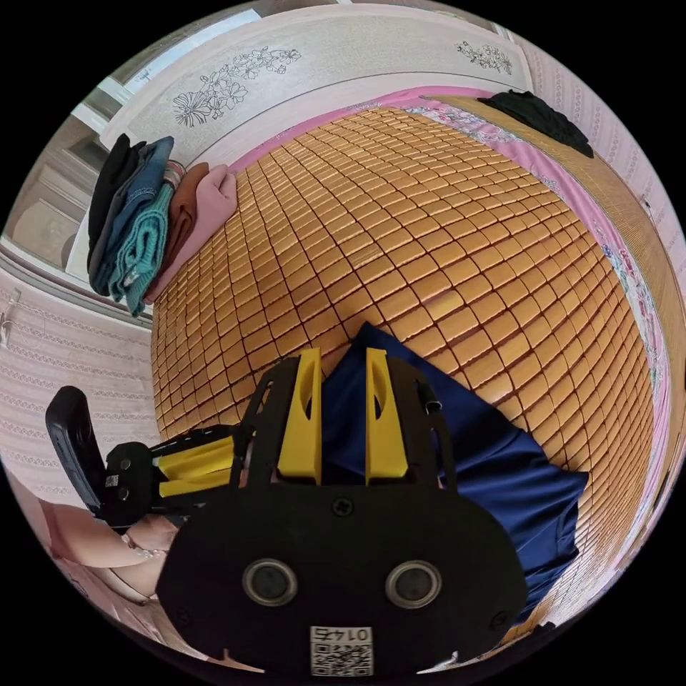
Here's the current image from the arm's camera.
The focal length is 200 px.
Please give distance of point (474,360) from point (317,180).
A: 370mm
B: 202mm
A: 370mm
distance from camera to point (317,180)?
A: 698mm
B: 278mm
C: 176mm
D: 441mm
B: 278mm
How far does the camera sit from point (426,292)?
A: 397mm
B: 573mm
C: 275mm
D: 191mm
D: 191mm
